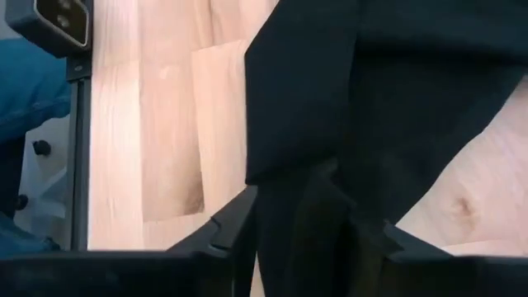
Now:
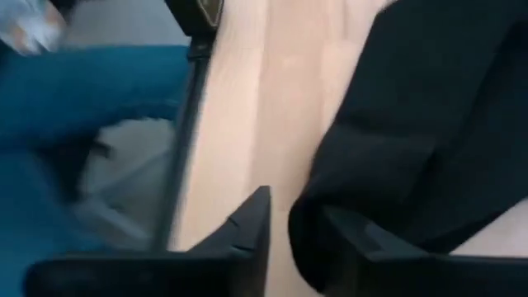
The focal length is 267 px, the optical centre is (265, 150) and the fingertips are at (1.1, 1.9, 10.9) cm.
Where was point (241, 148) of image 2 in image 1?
[132, 165]
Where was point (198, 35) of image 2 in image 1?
[72, 57]
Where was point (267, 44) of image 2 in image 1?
[142, 55]
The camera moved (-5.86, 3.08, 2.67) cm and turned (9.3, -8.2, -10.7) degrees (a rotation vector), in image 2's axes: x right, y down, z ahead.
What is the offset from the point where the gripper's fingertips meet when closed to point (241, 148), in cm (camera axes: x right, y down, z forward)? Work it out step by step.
Same point in image 1: (132, 165)
Lens distortion: small
Corrected for the turn = (132, 165) rotated by (-9.3, 8.2, 10.7) degrees = (171, 186)
Shift in x = 171 − 241 = -70 px
Pixels from centre = 171 − 265 = -94 px
Depth = (focal length × move right − pixels from centre × move ahead) / shift = (267 × (-5.86) − (-94) × 2.67) / (-70) = (-1564.62 − (-250.98)) / (-70) = -1313.64 / (-70) = 18.8 cm
Right of the camera = (x − centre x) × depth / focal length = (241 − 265) × 18.8 / 267 = -1.7 cm
Down from the camera = (y − centre y) × depth / focal length = (148 − 150) × 18.8 / 267 = -0.1 cm
Offset = (right, down, depth) − fingertips = (-1.7, -0.1, 18.8) − (1.1, 1.9, 10.9) = (-2.8, -2.0, 7.9) cm
Would the fingertips close on that exact spot? no
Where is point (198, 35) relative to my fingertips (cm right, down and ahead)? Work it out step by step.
Same point in image 1: (72, 57)
Lens distortion: small
Corrected for the turn = (72, 57) rotated by (-9.3, 8.2, 10.7) degrees = (146, 82)
Shift in x = 146 − 198 = -52 px
Pixels from centre = 146 − 265 = -119 px
Depth = (focal length × move right − pixels from centre × move ahead) / shift = (267 × (-5.86) − (-119) × 2.67) / (-52) = (-1564.62 − (-317.73)) / (-52) = -1246.89 / (-52) = 24.0 cm
Right of the camera = (x − centre x) × depth / focal length = (198 − 265) × 24.0 / 267 = -6.0 cm
Down from the camera = (y − centre y) × depth / focal length = (35 − 150) × 24.0 / 267 = -10.3 cm
Offset = (right, down, depth) − fingertips = (-6.0, -10.3, 24.0) − (1.1, 1.9, 10.9) = (-7.1, -12.2, 13.1) cm
Would the fingertips close on that exact spot? no
